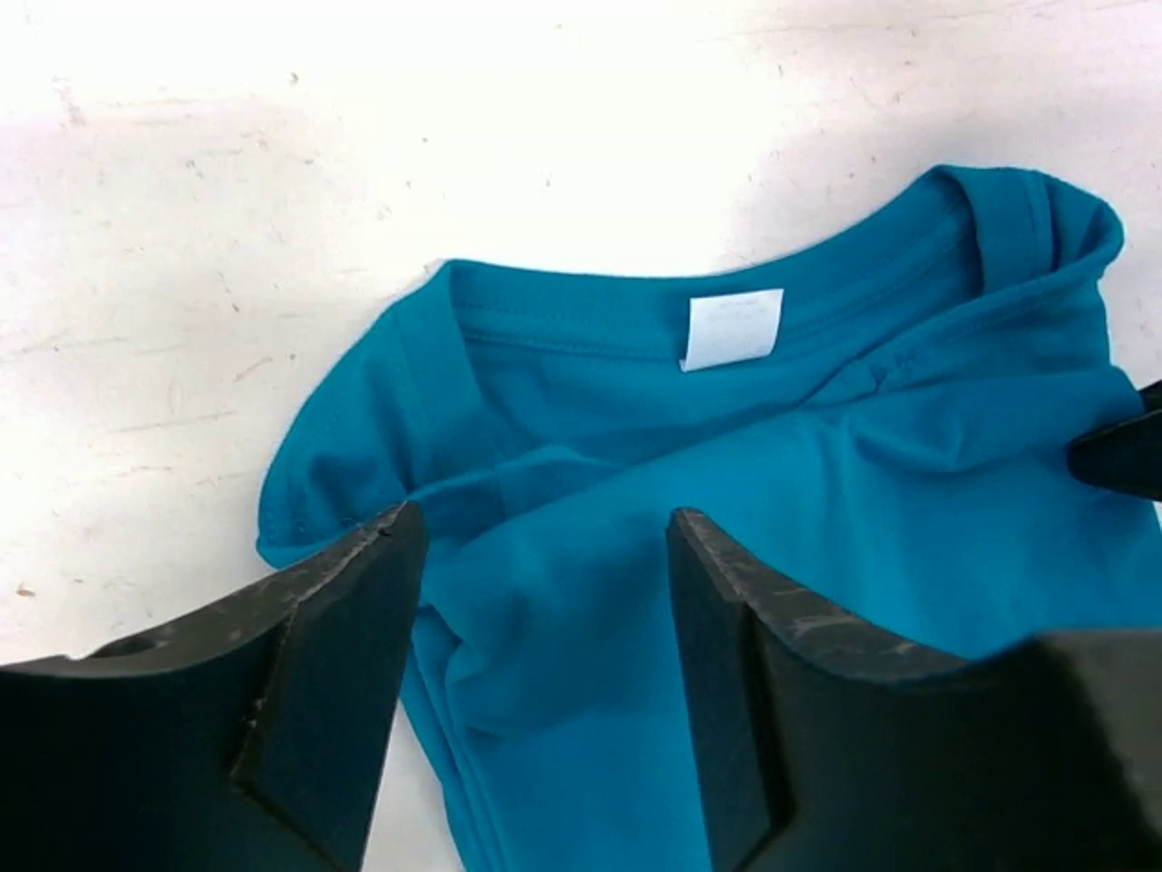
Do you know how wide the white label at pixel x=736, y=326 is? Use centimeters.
Around 2.4 cm.

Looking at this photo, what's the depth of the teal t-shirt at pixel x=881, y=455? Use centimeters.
Around 18.5 cm.

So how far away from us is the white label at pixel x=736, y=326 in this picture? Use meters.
Around 0.190 m.

